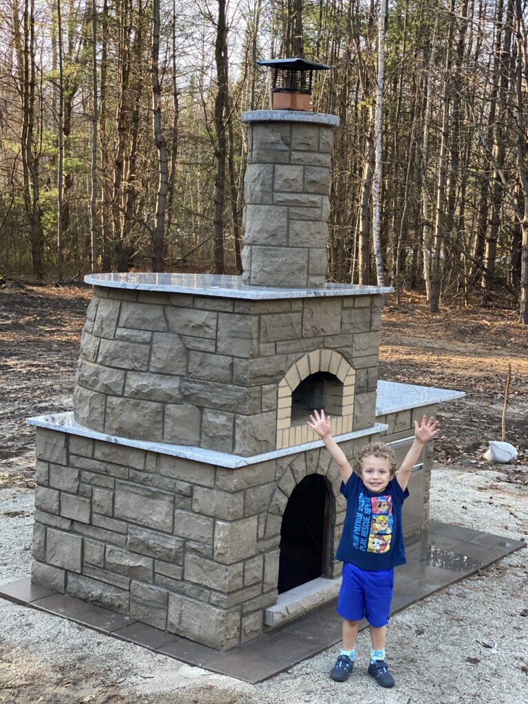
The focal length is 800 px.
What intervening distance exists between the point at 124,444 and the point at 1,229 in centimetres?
2161

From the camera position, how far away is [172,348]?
217 inches

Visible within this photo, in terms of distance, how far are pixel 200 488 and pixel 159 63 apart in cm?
1936

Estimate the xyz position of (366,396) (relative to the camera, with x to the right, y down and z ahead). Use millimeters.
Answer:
(817, 352, 6375)

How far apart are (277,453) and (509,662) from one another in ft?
6.97

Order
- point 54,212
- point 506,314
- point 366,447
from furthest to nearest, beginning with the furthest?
point 54,212, point 506,314, point 366,447

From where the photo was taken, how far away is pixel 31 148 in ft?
83.8

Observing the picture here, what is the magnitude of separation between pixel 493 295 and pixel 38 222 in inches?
546

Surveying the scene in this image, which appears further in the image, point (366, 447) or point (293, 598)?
point (293, 598)

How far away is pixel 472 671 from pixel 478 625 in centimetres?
76

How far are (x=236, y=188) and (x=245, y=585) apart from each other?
2040cm

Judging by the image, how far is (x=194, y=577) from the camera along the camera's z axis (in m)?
5.45

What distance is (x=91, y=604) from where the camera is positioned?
19.7 ft

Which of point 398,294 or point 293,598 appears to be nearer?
point 293,598

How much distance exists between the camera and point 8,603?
6.02 m

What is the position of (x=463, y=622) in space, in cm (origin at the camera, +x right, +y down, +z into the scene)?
(151, 205, 607)

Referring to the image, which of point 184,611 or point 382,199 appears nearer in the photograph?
point 184,611

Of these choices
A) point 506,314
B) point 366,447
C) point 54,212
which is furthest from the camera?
point 54,212

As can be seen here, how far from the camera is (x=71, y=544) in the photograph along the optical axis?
609 cm

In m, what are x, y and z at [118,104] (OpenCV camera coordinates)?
(-4.17, -7.08, 22.98)

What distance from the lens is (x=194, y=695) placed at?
477 cm

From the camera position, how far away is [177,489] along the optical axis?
5.50m

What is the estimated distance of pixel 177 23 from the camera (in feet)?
70.5
